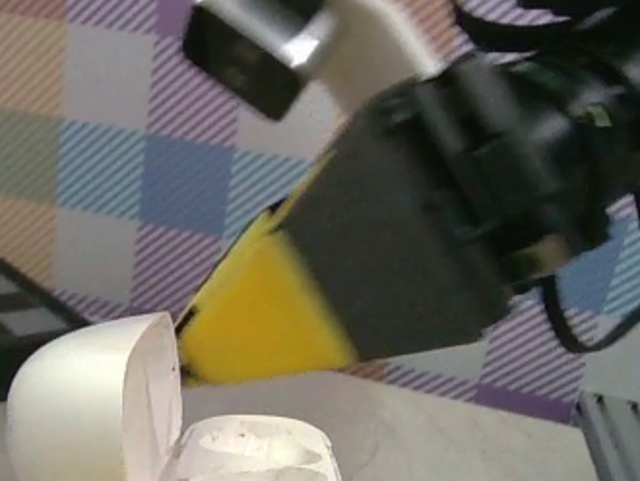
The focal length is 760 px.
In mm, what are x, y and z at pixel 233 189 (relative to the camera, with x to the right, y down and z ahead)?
(-82, -48, 724)

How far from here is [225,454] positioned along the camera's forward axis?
84 millimetres

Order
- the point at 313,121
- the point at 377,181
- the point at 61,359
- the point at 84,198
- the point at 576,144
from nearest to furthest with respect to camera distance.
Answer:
the point at 61,359, the point at 377,181, the point at 576,144, the point at 313,121, the point at 84,198

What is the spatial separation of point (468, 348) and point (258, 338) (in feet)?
1.863

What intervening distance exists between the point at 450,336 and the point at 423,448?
40.0 cm

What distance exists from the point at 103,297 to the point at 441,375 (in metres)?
0.346

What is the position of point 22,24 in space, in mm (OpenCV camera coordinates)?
(-282, -205, 716)

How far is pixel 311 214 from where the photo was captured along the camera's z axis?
0.172m

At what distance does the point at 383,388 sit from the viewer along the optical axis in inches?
25.14

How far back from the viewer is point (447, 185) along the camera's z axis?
195mm

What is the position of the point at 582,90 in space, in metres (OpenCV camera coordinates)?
(0.076, -0.043, 0.234)

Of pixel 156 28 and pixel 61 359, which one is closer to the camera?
pixel 61 359

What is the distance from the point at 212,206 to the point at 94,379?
0.667 metres

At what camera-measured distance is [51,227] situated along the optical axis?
759mm

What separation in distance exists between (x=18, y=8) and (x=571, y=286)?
568 millimetres

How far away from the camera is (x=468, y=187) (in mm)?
192

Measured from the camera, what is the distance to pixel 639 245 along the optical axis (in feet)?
2.223

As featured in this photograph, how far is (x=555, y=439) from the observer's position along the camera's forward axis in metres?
0.605

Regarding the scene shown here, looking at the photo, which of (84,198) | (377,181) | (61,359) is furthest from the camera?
(84,198)

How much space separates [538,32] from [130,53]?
1.719ft

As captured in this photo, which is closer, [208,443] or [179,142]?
[208,443]

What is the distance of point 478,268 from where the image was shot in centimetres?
18.7

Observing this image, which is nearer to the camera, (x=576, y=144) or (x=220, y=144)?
(x=576, y=144)
